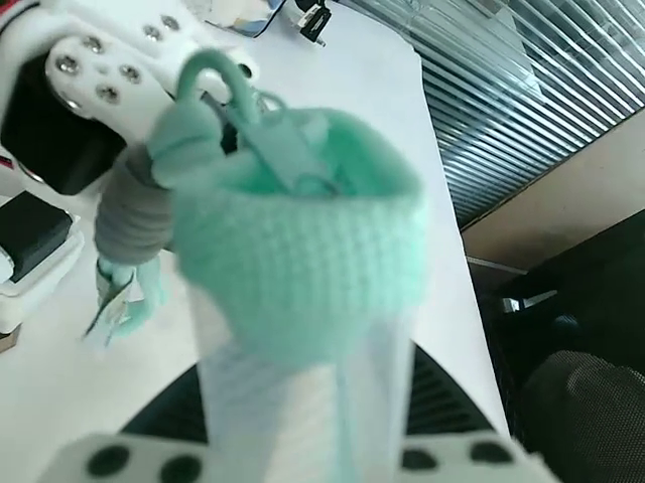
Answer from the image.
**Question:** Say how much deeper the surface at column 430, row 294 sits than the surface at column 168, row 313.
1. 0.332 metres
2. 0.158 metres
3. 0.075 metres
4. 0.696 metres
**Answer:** 2

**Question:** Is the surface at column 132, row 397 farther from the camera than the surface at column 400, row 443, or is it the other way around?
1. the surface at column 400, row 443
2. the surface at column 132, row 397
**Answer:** 2

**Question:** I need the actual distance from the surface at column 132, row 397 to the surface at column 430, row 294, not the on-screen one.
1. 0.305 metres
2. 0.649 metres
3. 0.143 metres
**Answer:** 1

